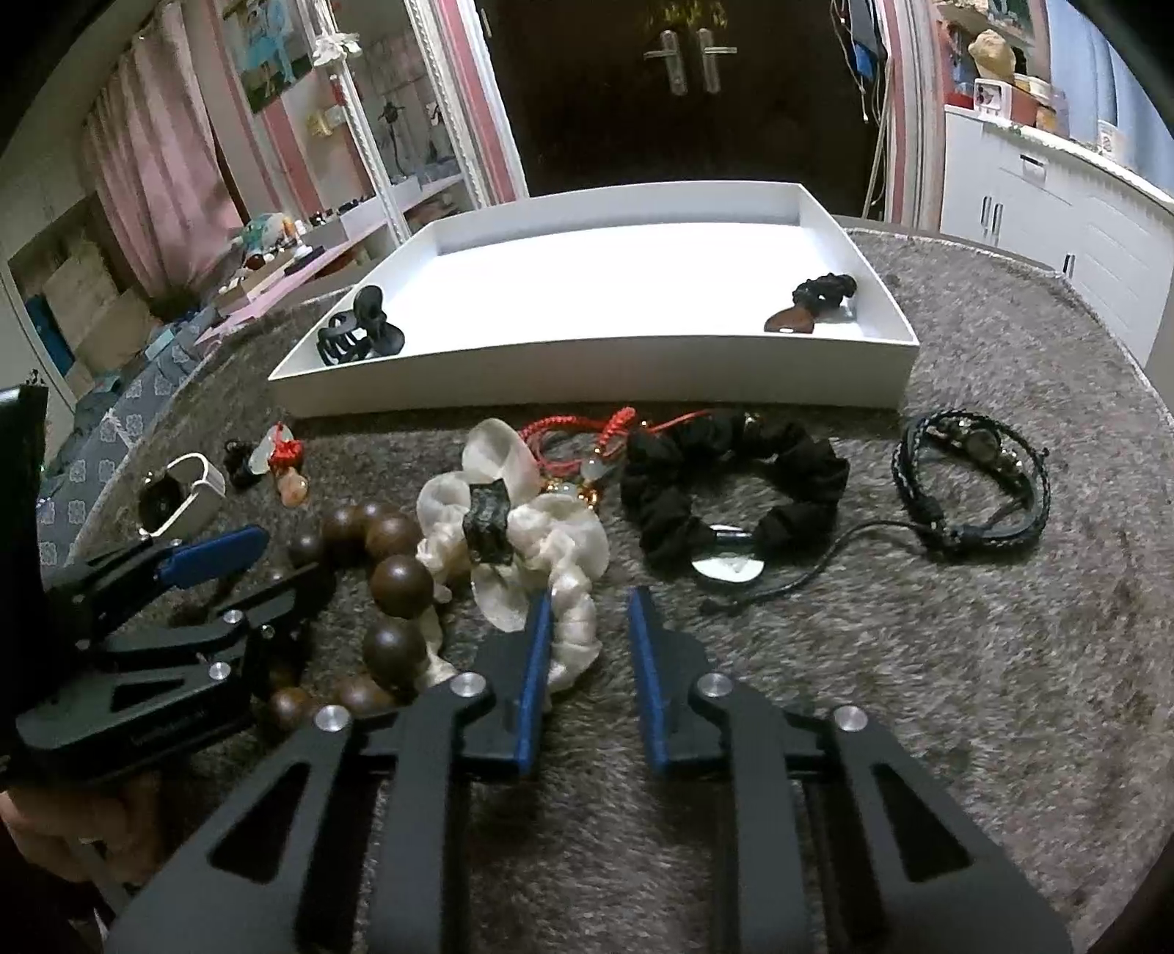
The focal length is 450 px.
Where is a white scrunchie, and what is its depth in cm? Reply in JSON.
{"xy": [556, 534], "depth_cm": 12.4}
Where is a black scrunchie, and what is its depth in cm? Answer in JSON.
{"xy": [805, 468], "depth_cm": 13.1}
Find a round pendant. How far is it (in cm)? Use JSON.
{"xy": [727, 568], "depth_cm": 12.6}
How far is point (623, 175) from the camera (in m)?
1.457
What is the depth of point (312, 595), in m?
0.138
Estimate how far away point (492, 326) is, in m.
0.251
